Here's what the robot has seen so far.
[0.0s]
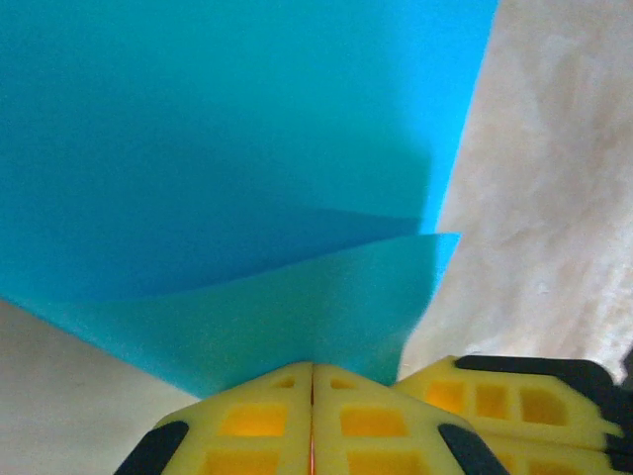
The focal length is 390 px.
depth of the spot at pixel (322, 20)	7 cm.
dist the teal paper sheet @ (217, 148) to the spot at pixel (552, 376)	10 cm.
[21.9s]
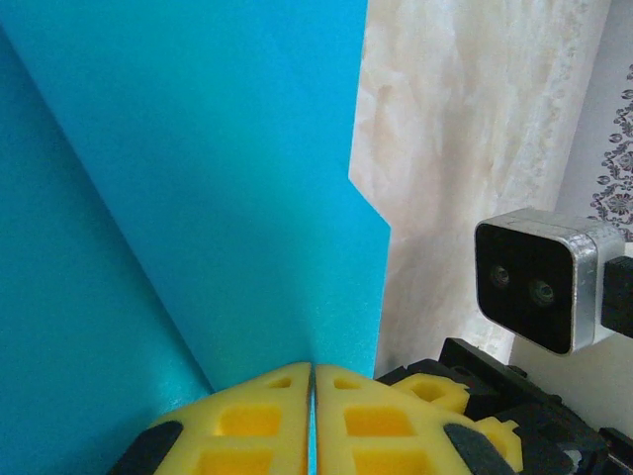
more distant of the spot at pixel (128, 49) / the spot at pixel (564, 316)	The spot at pixel (564, 316).
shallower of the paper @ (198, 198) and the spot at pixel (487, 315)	The paper @ (198, 198).
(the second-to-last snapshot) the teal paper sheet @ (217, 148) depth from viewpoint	6 cm.
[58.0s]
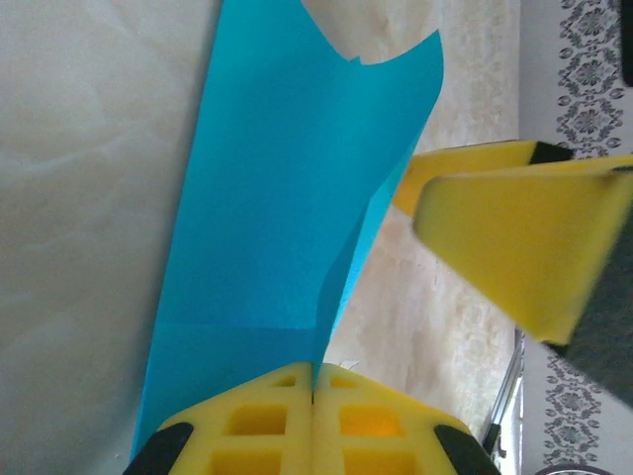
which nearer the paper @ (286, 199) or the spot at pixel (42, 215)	The spot at pixel (42, 215).
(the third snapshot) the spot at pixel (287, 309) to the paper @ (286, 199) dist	4 cm.
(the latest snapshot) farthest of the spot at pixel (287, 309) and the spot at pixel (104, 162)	The spot at pixel (287, 309).
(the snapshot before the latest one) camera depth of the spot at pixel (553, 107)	34 cm.
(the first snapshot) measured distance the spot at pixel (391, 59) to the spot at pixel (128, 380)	8 cm.
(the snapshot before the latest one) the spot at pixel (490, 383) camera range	15 cm.
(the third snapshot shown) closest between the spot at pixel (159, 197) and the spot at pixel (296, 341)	The spot at pixel (159, 197).
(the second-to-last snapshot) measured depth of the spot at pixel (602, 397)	13 cm.
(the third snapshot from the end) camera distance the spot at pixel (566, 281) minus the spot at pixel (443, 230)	8 cm.
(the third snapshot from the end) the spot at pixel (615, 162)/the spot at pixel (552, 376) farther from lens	The spot at pixel (615, 162).
